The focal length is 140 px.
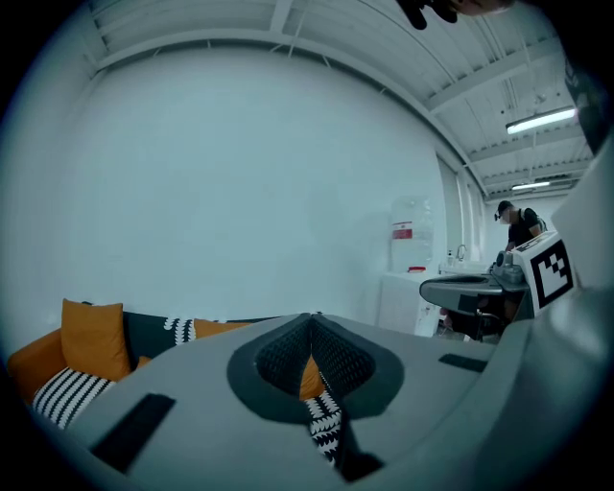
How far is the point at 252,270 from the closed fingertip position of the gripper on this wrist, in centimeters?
63.0

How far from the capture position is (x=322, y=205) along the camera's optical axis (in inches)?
31.64

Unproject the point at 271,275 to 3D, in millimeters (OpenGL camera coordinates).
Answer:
(-179, -161, -703)

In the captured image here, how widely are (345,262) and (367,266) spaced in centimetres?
18.1

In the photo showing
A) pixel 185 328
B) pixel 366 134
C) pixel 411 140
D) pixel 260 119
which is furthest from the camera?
pixel 411 140

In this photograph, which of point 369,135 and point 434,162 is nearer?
point 369,135

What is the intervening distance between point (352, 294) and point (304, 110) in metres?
1.264

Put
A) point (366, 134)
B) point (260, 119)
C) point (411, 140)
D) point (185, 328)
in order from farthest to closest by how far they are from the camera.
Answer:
1. point (411, 140)
2. point (366, 134)
3. point (260, 119)
4. point (185, 328)

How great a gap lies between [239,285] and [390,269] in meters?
0.983

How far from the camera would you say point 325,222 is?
31.83 inches

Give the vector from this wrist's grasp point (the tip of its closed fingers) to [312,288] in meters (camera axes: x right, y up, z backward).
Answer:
(0.016, -0.192, -0.664)

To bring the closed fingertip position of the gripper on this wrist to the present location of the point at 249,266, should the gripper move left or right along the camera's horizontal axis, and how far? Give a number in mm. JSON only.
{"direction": "left", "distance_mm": 288}

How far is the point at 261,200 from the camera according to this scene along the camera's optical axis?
0.690m

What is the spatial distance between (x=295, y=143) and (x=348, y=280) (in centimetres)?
88.6

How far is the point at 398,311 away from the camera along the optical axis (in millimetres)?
757

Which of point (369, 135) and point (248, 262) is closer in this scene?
point (248, 262)

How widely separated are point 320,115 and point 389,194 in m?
0.763

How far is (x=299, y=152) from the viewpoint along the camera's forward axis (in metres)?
0.761

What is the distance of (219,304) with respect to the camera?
0.610 metres

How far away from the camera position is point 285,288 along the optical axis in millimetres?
724

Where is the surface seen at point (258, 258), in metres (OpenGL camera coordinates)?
(-0.240, -0.072, -0.683)

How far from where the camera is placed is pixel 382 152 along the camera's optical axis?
99.9 cm

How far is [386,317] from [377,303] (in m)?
0.122

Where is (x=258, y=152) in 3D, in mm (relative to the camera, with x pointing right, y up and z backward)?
(-265, 488, -683)

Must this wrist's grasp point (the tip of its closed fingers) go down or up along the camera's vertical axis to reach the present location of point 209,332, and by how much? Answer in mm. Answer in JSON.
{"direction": "down", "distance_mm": 299}

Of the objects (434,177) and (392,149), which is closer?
(392,149)

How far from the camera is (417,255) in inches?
29.02
